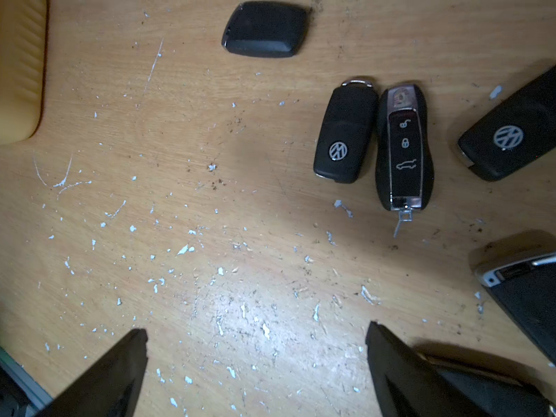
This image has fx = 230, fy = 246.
sideways and up-down TCP shift to the black fob @ (x=266, y=29)	1.0 cm right and 12.4 cm up
the black fob @ (x=266, y=29) axial distance ahead of gripper	16.7 cm
